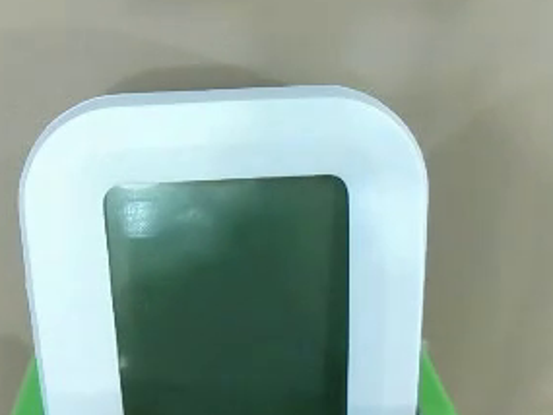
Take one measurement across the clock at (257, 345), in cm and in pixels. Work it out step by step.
Real size ≈ 6.5 cm
Opposite edges: (35, 349), (418, 343)
Apparent size = sqrt((418 - 35)^2 + (349 - 343)^2) = 383 px
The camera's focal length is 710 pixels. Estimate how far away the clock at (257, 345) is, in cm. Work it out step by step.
Depth = focal length * real size / apparent size = 710 * 6.5 / 383 = 12.0 cm
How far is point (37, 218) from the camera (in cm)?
10.6
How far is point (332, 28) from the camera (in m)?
0.160
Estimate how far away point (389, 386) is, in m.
0.118
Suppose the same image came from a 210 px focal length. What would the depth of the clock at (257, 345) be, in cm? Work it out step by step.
Depth = focal length * real size / apparent size = 210 * 6.5 / 383 = 3.6 cm
